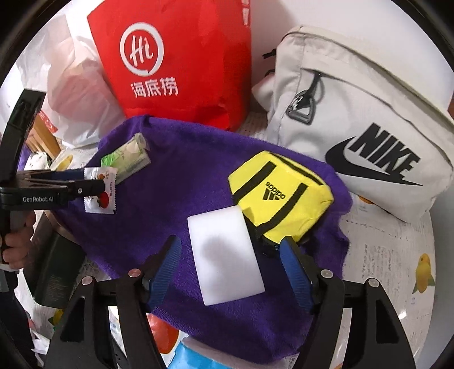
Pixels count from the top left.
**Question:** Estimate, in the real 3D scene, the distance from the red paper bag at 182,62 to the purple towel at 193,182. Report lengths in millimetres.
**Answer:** 151 millimetres

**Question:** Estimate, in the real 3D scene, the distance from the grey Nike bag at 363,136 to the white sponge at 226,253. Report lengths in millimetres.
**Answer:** 178 millimetres

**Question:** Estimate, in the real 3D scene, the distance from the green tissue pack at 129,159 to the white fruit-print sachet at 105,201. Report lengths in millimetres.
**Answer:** 67 millimetres

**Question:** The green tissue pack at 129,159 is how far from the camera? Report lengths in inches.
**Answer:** 8.2 inches

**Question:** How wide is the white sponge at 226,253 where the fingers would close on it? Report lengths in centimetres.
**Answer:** 4.9 centimetres

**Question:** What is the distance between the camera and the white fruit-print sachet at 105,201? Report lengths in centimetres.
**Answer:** 18.9 centimetres

